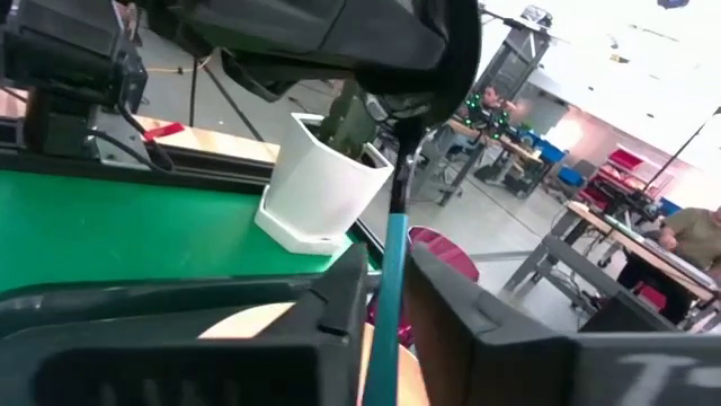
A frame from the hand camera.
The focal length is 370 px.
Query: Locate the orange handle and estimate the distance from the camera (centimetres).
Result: There isn't an orange handle in this view.
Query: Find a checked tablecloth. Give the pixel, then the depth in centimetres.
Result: I don't see a checked tablecloth.
Query: Depth estimate for the point at (119,289), please. Answer in centimetres.
Result: 29.4 cm.
Query: Point to the teal handle, then give the depth in centimetres.
Result: (388,271), 9.4 cm
